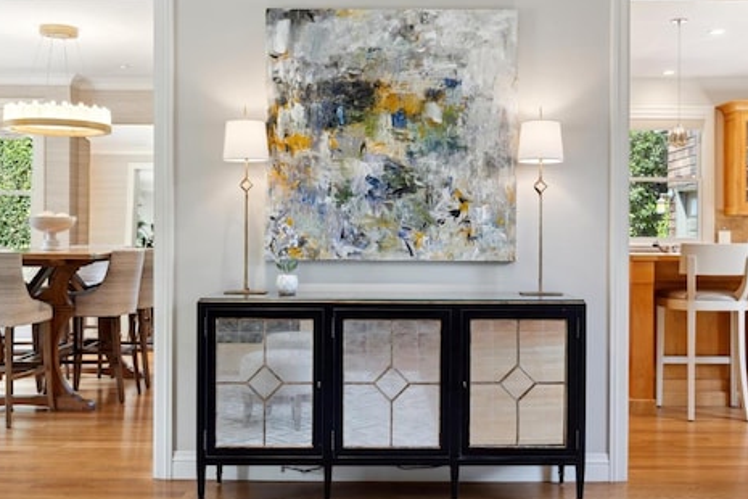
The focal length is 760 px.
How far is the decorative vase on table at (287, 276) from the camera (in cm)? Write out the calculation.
Edge pixels: (287, 257), (287, 296)
Real size ~ 16.9 cm
Size in the image = 296 - 257 = 39 px
Distance from the camera = focal length * real size / size in the image = 760 * 16.9 / 39 = 329.3 cm
